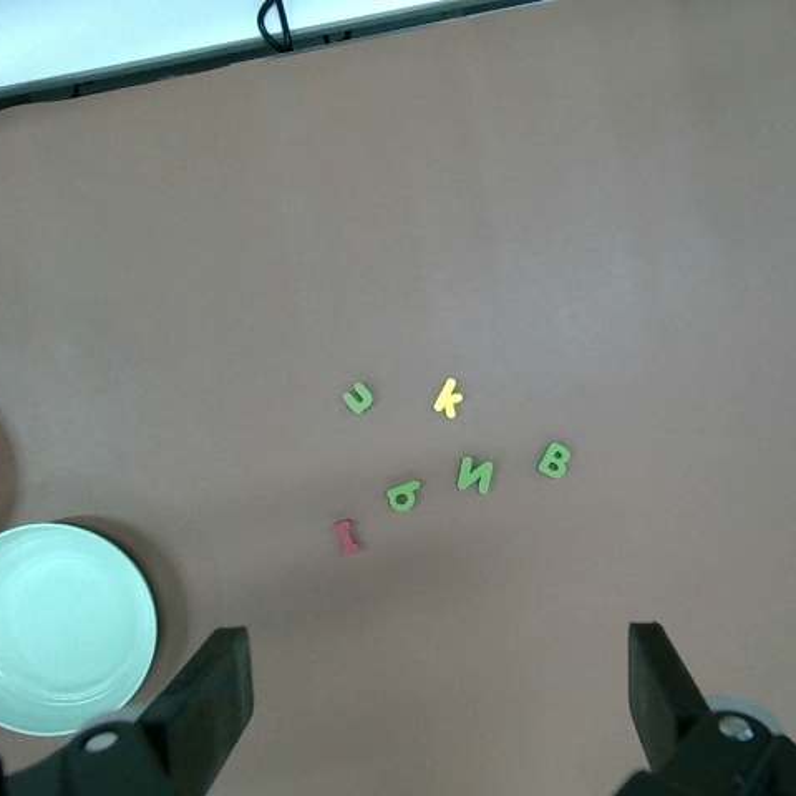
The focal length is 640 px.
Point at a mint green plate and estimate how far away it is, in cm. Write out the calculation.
Pixel: (53, 626)
Edge pixels: (53, 524), (53, 733)
Span in pixels = 733 − 524 = 209 px
True span ≈ 19.7 cm
Distance from the camera = focal length × true span ÷ span in pixels = 640 × 19.7 ÷ 209 = 60.3 cm
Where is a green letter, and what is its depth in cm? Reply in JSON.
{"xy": [470, 473], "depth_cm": 61.2}
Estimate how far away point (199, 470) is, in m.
0.613
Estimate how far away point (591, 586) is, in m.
0.621
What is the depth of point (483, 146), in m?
0.608
